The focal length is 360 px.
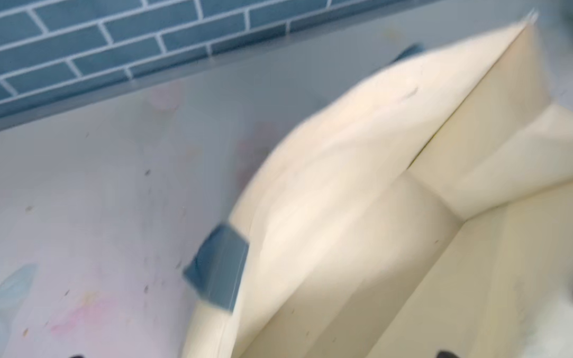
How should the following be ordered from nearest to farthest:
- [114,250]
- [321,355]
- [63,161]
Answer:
[321,355] → [114,250] → [63,161]

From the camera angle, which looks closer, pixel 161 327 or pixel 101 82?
pixel 161 327

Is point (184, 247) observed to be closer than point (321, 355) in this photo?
No

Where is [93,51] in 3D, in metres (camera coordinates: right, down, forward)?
(-0.256, -0.158, 0.441)

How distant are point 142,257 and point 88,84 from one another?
254 millimetres

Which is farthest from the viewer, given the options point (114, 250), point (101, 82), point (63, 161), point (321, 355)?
point (101, 82)

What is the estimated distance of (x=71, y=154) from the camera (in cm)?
45.2

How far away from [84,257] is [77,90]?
0.755 ft

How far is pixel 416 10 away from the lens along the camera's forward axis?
0.55 m

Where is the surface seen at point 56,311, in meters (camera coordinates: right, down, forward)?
(-0.258, 0.137, 0.388)

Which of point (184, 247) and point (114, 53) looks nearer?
point (184, 247)

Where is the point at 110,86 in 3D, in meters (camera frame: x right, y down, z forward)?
(-0.257, -0.126, 0.491)

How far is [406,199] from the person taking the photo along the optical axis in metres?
0.43

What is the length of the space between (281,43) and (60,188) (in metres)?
0.35

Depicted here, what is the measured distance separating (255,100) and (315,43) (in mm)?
128

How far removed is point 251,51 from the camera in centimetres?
51.2

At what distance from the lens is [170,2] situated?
42.0 cm

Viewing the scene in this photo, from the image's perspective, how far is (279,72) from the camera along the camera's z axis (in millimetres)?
501

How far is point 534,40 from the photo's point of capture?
0.22 metres

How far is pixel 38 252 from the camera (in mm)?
408

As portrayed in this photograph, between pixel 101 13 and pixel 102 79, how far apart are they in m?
0.11

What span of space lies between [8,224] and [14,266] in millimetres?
53

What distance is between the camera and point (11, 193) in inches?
17.08
